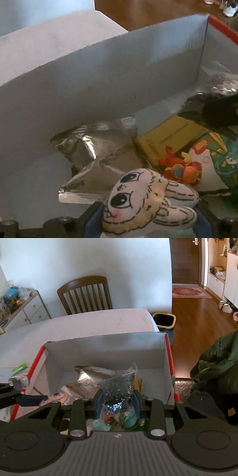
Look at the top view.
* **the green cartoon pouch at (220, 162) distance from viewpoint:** 7.8 inches
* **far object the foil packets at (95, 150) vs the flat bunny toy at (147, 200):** the foil packets
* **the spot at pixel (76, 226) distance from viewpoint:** 3.8 inches
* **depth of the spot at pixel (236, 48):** 8.9 inches
